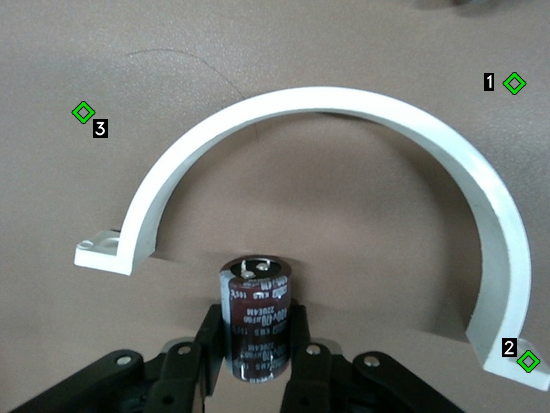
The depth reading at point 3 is 146 millimeters.
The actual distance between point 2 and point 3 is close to 214 millimeters.
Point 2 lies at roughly 133 millimeters from the camera.
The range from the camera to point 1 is 127 millimeters.
